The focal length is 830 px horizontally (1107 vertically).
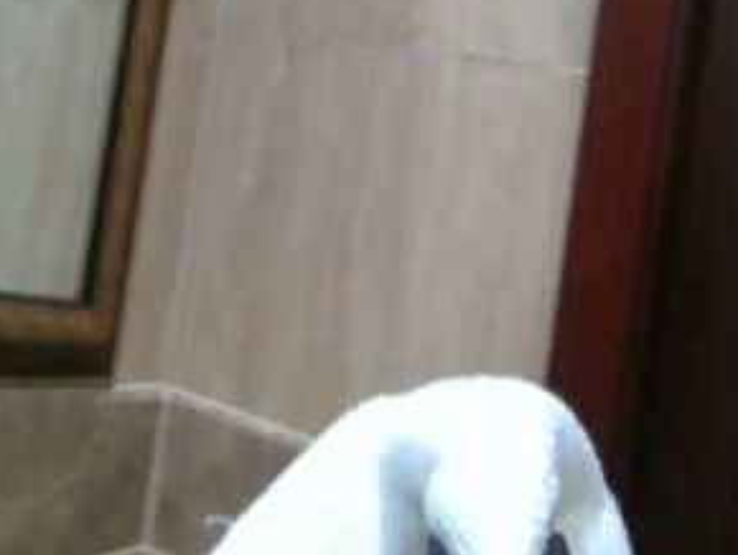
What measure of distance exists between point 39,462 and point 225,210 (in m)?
0.24

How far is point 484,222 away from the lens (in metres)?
0.71

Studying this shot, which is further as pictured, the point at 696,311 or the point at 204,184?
the point at 204,184

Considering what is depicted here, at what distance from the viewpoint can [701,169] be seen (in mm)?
728

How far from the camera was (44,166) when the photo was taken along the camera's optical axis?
0.92m

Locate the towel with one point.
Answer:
(441, 502)

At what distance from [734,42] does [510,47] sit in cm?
20.7

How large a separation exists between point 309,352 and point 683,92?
372mm

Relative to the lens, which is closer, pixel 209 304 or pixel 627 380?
pixel 627 380

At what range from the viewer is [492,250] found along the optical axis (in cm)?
70.7

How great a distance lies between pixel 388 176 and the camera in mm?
757

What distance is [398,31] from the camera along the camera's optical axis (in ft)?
2.53

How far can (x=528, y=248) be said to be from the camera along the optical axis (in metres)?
0.69

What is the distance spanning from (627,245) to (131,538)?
486 millimetres

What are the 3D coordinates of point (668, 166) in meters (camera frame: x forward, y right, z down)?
(0.662, 0.247, -0.069)

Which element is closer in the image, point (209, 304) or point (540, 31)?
point (540, 31)

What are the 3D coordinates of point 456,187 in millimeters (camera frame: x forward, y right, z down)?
(727, 79, -60)

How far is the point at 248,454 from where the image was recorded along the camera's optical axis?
2.519ft
